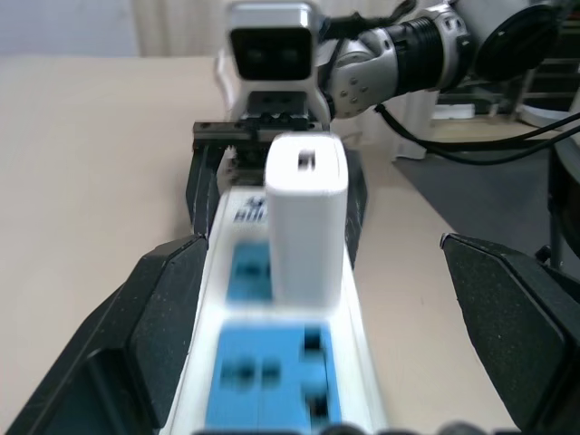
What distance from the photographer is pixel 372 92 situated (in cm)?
28.3

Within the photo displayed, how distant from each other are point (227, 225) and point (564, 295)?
126 mm

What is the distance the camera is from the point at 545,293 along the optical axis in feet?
0.220

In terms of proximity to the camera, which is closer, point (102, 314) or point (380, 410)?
point (102, 314)

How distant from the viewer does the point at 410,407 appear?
0.421ft

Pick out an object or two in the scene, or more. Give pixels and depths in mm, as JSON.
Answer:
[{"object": "small white charger block", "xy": [305, 218], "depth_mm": 110}]

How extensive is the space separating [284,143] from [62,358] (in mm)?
92

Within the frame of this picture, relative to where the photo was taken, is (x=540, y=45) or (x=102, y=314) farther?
(x=540, y=45)

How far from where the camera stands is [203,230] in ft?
0.552

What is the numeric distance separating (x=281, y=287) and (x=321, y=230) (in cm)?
2.7

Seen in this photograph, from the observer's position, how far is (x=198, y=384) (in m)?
0.102

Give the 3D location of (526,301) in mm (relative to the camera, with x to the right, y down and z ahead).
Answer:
(45, 16, 67)

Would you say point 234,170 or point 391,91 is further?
point 391,91

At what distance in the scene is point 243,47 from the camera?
0.177 m

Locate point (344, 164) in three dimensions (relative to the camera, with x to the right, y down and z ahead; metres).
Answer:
(0.018, -0.018, 0.116)

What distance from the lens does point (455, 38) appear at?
0.266m

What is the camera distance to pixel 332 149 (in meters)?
0.124

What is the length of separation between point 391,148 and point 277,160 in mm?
240
